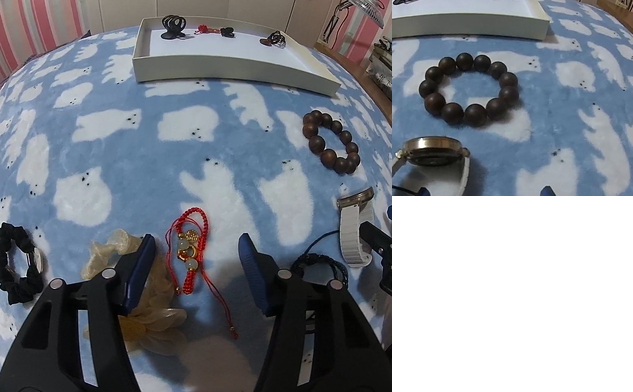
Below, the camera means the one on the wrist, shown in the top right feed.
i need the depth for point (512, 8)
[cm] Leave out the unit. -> 35.1
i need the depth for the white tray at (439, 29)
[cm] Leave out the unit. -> 24.4
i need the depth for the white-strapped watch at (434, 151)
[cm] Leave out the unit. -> 10.7
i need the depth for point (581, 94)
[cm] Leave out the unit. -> 21.3
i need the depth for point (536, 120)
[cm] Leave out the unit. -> 17.7
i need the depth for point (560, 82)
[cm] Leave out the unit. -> 22.0
